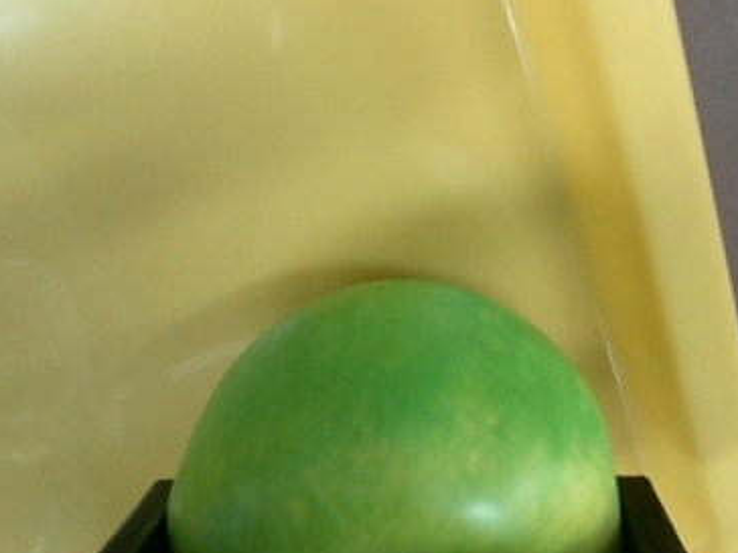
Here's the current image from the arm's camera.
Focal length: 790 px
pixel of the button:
not in the image
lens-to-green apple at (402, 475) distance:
116 millimeters
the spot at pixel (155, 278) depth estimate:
177 millimeters
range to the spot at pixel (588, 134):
142 millimeters
